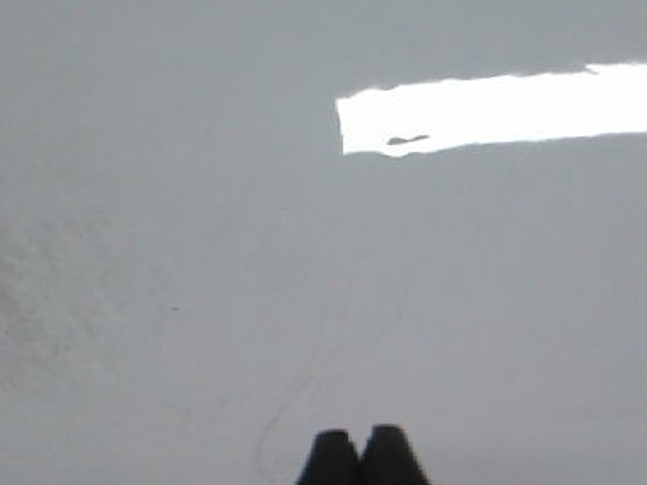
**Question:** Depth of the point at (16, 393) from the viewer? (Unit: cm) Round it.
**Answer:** Around 30 centimeters.

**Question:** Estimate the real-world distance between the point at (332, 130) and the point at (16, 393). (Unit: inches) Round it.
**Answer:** approx 6 inches

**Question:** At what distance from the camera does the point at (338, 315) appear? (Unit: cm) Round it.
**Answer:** The point at (338, 315) sits about 28 centimeters away.

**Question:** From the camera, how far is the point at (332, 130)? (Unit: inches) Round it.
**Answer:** Its depth is about 12 inches.

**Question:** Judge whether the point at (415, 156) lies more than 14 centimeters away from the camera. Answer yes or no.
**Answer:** yes

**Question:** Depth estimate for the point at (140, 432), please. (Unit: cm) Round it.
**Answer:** The point at (140, 432) sits about 29 centimeters away.

